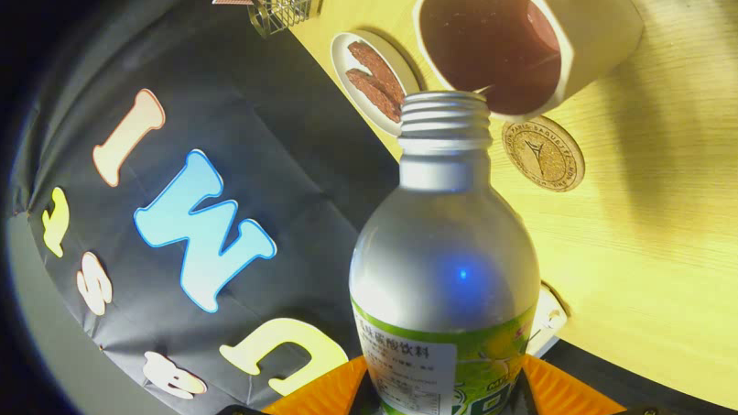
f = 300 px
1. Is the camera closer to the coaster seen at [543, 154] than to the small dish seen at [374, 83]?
Yes
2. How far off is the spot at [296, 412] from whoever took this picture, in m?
~0.08 meters
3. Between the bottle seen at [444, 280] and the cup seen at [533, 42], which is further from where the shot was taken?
The cup
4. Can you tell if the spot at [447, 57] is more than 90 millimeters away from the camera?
Yes
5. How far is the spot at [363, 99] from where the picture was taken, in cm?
~49 centimeters
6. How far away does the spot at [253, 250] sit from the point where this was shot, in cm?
~65 centimeters
